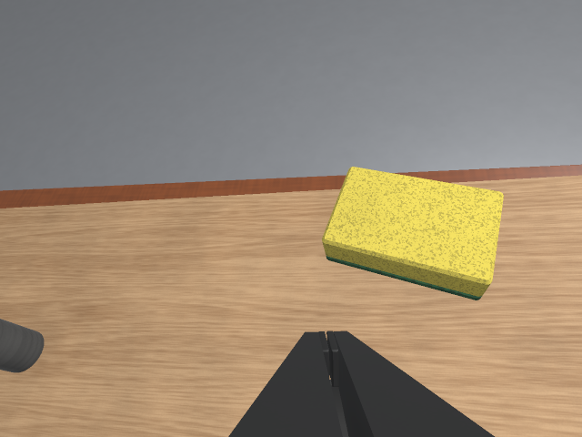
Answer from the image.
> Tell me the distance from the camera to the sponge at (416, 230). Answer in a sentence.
I'd estimate 23.2 centimetres.
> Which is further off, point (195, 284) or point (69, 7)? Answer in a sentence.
Point (69, 7) is more distant.
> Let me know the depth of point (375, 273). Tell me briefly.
About 25.4 centimetres from the camera.
